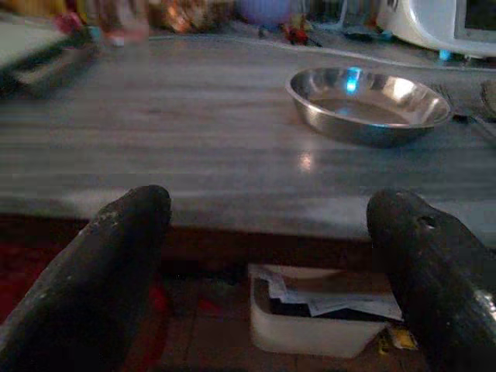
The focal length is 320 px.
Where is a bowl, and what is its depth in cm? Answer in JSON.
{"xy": [369, 105], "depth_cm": 29.4}
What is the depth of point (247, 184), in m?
0.20
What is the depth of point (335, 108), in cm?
28.5
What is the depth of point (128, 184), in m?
0.19
